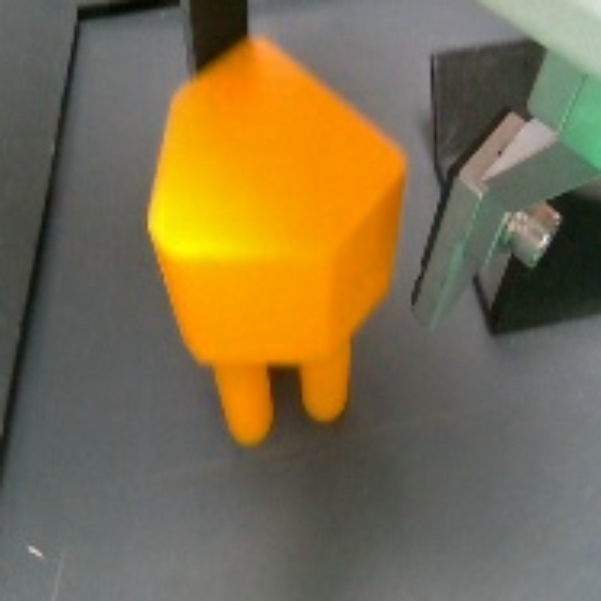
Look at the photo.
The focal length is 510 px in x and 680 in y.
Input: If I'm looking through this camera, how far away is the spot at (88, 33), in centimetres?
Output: Approximately 33.0 centimetres.
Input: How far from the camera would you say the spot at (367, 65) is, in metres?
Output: Roughly 0.306 metres.
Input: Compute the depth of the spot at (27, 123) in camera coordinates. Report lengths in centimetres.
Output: It's about 26.4 centimetres away.
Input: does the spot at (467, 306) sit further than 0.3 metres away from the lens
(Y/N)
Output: N.
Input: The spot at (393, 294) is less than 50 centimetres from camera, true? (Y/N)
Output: Y.
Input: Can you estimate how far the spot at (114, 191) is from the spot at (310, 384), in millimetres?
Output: Best guess: 148 millimetres.
